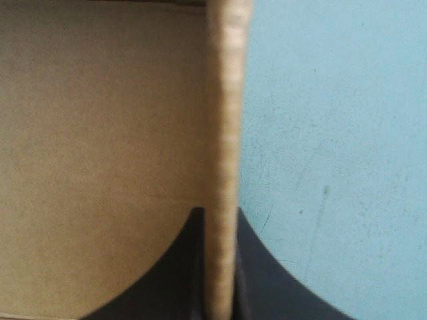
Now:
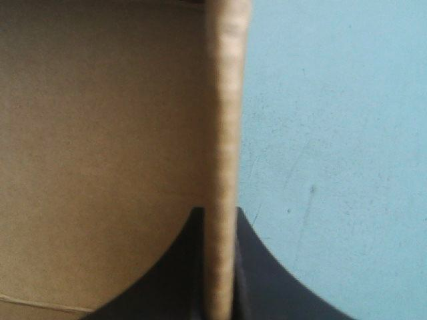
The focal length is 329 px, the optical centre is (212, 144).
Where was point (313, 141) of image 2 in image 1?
[326, 141]
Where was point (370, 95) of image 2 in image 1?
[385, 93]
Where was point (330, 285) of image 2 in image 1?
[345, 287]
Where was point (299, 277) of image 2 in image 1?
[313, 279]
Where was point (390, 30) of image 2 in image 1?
[406, 26]
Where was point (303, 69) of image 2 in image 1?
[314, 70]
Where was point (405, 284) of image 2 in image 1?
[425, 288]
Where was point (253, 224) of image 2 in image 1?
[264, 225]
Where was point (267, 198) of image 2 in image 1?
[278, 199]
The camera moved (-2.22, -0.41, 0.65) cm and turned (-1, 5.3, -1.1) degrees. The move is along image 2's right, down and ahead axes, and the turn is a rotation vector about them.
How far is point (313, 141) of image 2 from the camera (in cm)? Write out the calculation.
Same point in image 1: (326, 141)
Lens distortion: small
Corrected for the turn = (326, 141) rotated by (1, -5.3, 1.1) degrees = (293, 137)
Parallax in x = 293 - 313 = -20 px
Pixels from centre = 293 - 212 = 81 px
Depth = (focal length × move right - pixels from centre × move ahead) / parallax = (329 × (-2.22) - 81 × 0.65) / (-20) = (-730.38 - 52.65) / (-20) = -783.03 / (-20) = 39.2 cm
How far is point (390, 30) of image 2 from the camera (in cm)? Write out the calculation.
Same point in image 1: (406, 26)
Lens distortion: small
Corrected for the turn = (406, 26) rotated by (1, -5.3, 1.1) degrees = (370, 29)
Parallax in x = 370 - 390 = -20 px
Pixels from centre = 370 - 212 = 158 px
Depth = (focal length × move right - pixels from centre × move ahead) / parallax = (329 × (-2.22) - 158 × 0.65) / (-20) = (-730.38 - 102.7) / (-20) = -833.08 / (-20) = 41.7 cm
